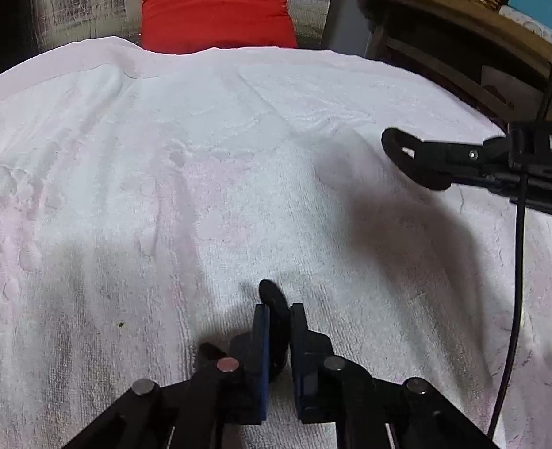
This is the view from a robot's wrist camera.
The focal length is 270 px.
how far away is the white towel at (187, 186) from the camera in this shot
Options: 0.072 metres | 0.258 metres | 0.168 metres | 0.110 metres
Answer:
0.168 metres
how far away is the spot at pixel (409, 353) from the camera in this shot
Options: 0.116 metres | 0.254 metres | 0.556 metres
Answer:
0.116 metres
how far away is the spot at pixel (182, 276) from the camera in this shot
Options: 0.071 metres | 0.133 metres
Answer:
0.133 metres
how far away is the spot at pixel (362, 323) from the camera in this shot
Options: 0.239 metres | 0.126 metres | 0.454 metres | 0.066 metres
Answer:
0.126 metres
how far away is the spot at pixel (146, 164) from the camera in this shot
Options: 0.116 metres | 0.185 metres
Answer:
0.185 metres
